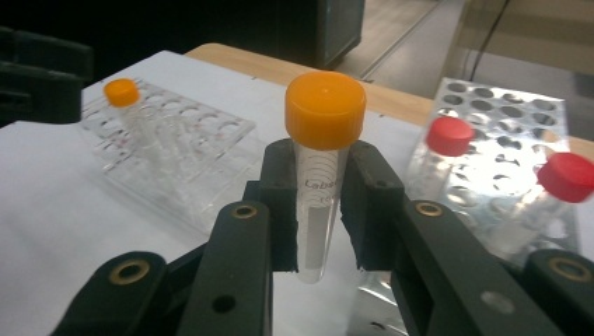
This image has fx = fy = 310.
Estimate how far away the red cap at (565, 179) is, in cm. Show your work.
Physical size ~ 2.1 cm
Edge pixels: (555, 196), (581, 156)
Apparent size = sqrt((581 - 555)**2 + (196 - 156)**2) = 48 px
Distance from the camera = focal length * physical size / apparent size = 310 * 2.1 / 48 = 13.6 cm
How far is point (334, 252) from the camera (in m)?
0.252
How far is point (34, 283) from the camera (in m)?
0.237
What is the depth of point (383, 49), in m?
2.127
